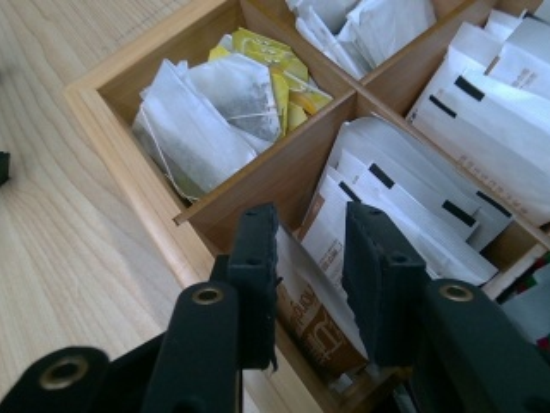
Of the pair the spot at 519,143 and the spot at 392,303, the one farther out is the spot at 519,143.
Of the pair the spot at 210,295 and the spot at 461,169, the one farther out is the spot at 461,169.
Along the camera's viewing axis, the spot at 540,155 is 10 cm out.
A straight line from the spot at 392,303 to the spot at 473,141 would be 6 cm long.
